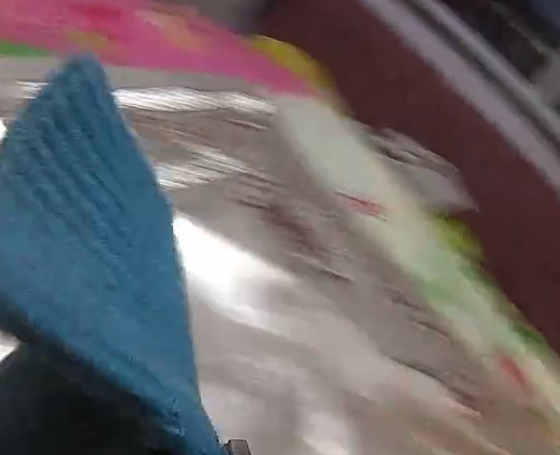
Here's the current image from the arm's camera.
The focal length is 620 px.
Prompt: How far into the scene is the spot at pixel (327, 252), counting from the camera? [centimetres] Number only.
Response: 68.2

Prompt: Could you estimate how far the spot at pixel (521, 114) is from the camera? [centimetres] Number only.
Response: 205.7

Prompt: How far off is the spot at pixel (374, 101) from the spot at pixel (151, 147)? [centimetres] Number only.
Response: 158.2

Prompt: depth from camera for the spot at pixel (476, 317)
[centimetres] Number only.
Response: 98.7

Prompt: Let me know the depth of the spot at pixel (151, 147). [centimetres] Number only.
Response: 54.0

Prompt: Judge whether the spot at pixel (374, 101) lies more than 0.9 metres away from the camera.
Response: Yes

